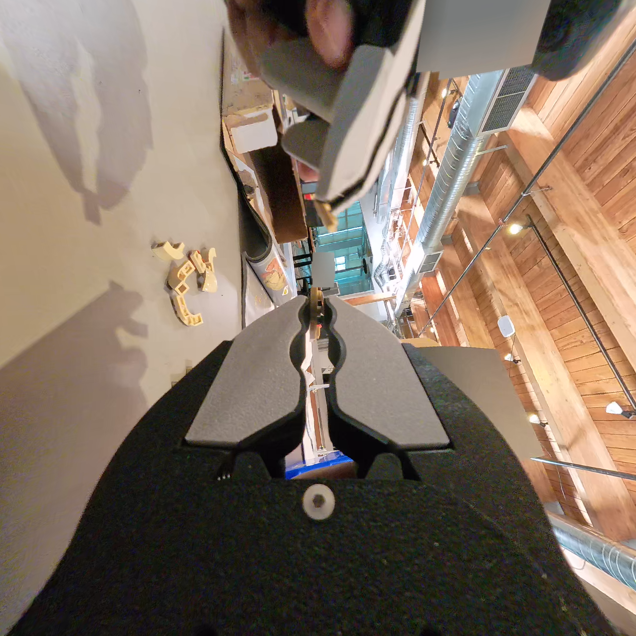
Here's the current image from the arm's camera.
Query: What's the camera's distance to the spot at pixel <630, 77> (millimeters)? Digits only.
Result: 1990
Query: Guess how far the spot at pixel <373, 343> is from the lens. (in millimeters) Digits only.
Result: 95
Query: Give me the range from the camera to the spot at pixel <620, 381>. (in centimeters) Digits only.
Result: 239.1
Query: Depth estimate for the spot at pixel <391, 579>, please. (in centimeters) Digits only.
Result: 4.1
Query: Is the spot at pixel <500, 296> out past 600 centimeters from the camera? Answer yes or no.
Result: No.
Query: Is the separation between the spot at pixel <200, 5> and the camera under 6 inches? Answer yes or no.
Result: No.
